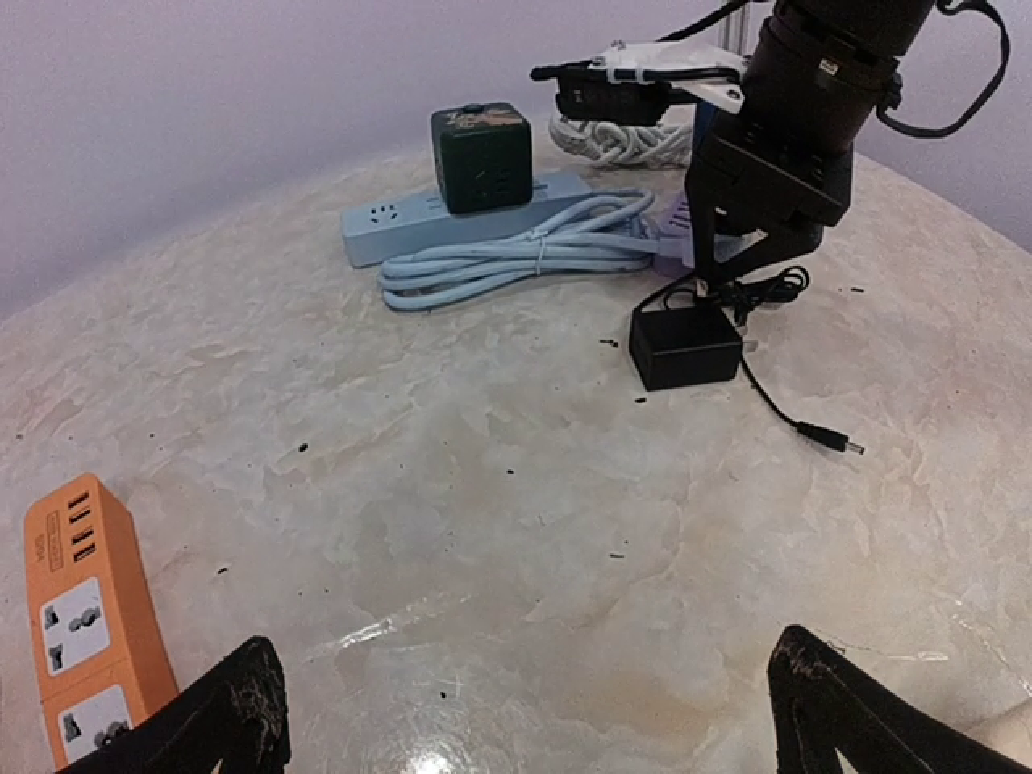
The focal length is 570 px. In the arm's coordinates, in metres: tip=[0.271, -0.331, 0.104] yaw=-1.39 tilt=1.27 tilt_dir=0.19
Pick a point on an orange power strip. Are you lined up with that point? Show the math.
Orange power strip: pixel (102, 660)
Going straight down, the gripper lands at: (530, 755)
Error right in the image ≈ -0.152 m
Error up in the image ≈ 0.009 m
Image right, in the arm's axes = (cos(yaw), sin(yaw)) = (cos(-1.39), sin(-1.39)) = (0.180, -0.984)
Image up, in the arm's axes = (-sin(yaw), cos(yaw)) = (0.984, 0.180)
Move = error right × image right + error up × image up = -0.152 × (0.180, -0.984) + 0.009 × (0.984, 0.180) = (-0.019, 0.151) m
Target = tip + move = (0.271, -0.331) + (-0.019, 0.151) = (0.252, -0.180) m
Length of the move = √((-0.019)² + 0.151²) = 0.152 m
Lined up (within 0.02 m)? 0.152 ≥ 0.02, so no
